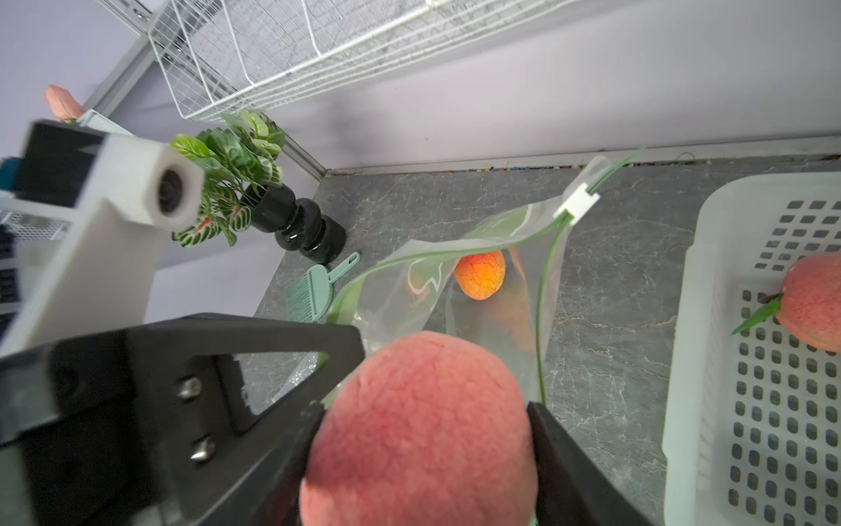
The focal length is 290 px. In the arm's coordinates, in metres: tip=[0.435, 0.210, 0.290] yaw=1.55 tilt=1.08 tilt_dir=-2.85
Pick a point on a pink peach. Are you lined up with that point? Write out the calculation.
Pink peach: at (419, 455)
Going straight down, the gripper lands at: (424, 424)
Gap right in the picture ≈ 0.012 m
Gap up in the picture ≈ -0.007 m
Picture right, in the arm's axes = (cos(yaw), sin(yaw)) = (cos(1.55), sin(1.55)) = (0.021, 1.000)
Picture up, in the arm's axes = (-sin(yaw), cos(yaw)) = (-1.000, 0.021)
Move = gap right × picture right + gap up × picture up = 0.012 × (0.021, 1.000) + (-0.007) × (-1.000, 0.021) = (0.007, 0.012) m
Goal = tip + move = (0.435, 0.210) + (0.007, 0.012) = (0.442, 0.222) m
Distance to move = √(0.007² + 0.012²) = 0.014 m
Lined up (within 0.02 m)? 0.014 < 0.02, so yes
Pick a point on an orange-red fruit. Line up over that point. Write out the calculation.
Orange-red fruit: at (480, 275)
Going straight down, the gripper lands at: (424, 424)
Gap right in the picture ≈ -0.041 m (measured parallel to the ground, though from here the point appears right of the landing spot)
Gap up in the picture ≈ 0.149 m
Picture right, in the arm's axes = (cos(yaw), sin(yaw)) = (cos(1.55), sin(1.55)) = (0.021, 1.000)
Picture up, in the arm's axes = (-sin(yaw), cos(yaw)) = (-1.000, 0.021)
Move = gap right × picture right + gap up × picture up = -0.041 × (0.021, 1.000) + 0.149 × (-1.000, 0.021) = (-0.150, -0.038) m
Goal = tip + move = (0.435, 0.210) + (-0.150, -0.038) = (0.285, 0.172) m
Distance to move = √((-0.150)² + (-0.038)²) = 0.155 m
Lined up before moving (within 0.02 m)? 0.155 ≥ 0.02, so no
